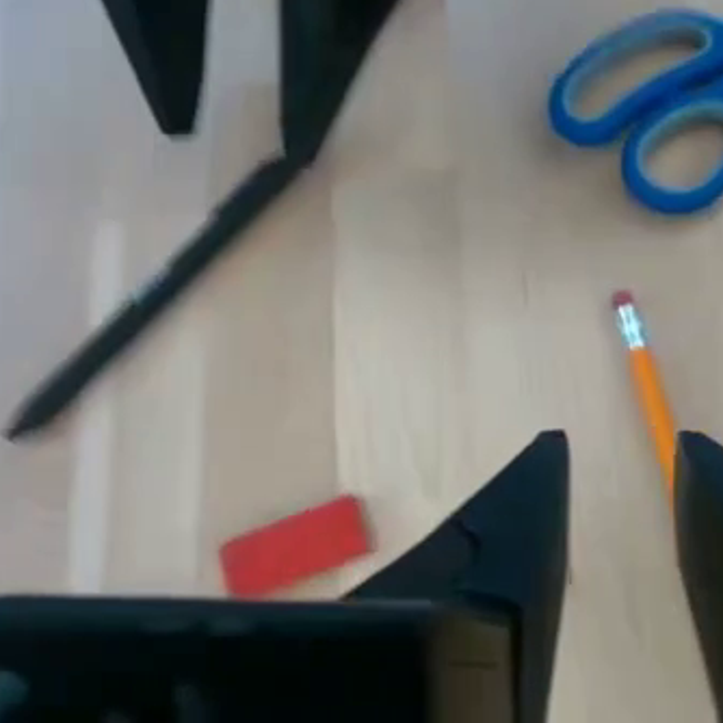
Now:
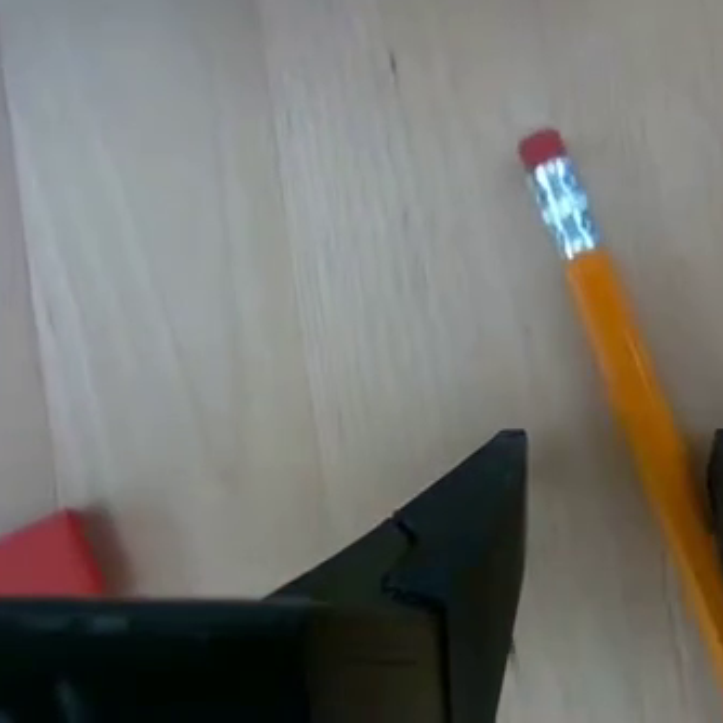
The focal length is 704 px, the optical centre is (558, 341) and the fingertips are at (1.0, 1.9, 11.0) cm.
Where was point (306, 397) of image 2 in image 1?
[474, 428]
